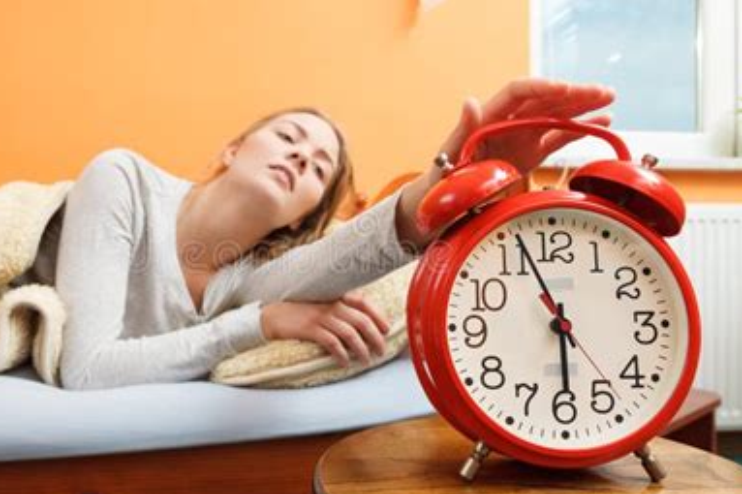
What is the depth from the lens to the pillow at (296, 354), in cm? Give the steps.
Opposite edges: (209, 378), (414, 270)
Physical size across the view ≈ 25.1 cm
Size in the image = √((414 − 209)² + (378 − 270)²) = 232 px
Focal length ≈ 740 px
Distance = focal length × physical size / size in the image = 740 × 25.1 / 232 = 80.1 cm
